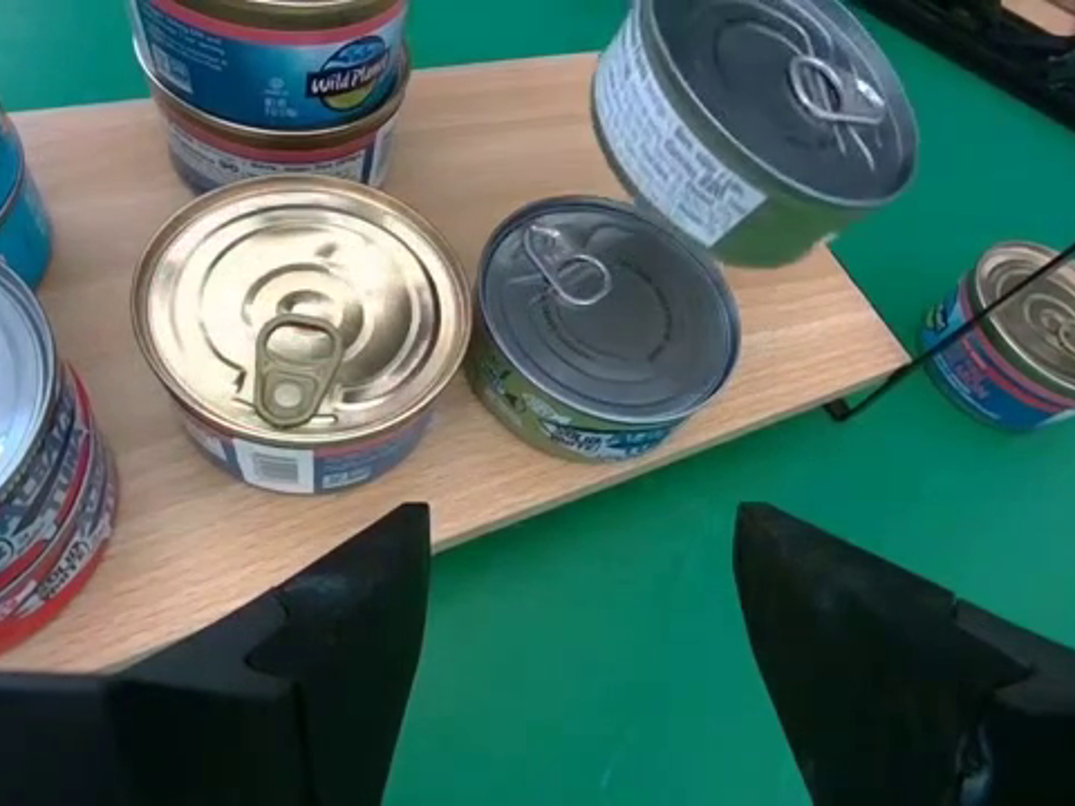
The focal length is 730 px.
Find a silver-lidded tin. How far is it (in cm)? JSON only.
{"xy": [760, 122], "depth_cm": 17.1}
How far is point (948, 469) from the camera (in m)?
0.331
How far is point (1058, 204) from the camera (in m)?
0.454
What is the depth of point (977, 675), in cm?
6.0
